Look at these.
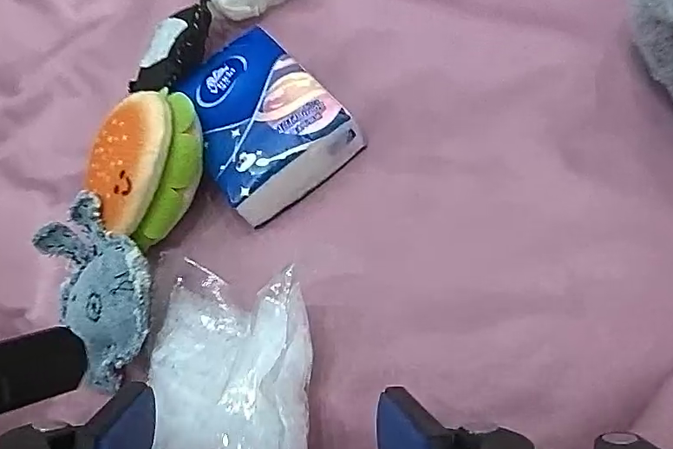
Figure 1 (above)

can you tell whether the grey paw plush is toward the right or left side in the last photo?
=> left
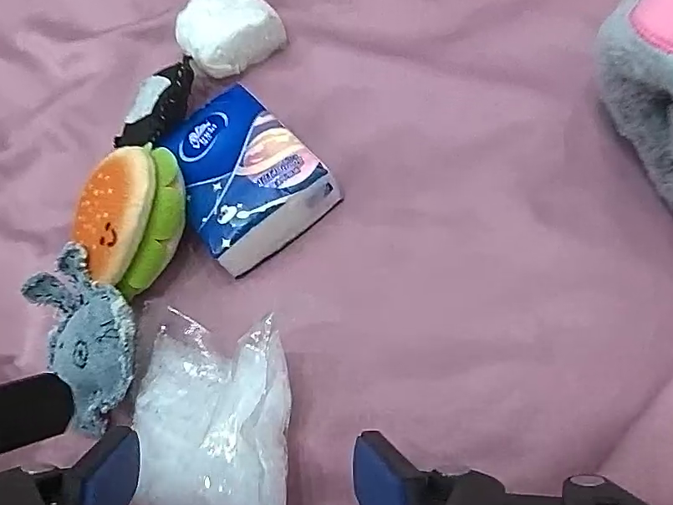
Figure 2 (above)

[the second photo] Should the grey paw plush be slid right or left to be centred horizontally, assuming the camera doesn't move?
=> right
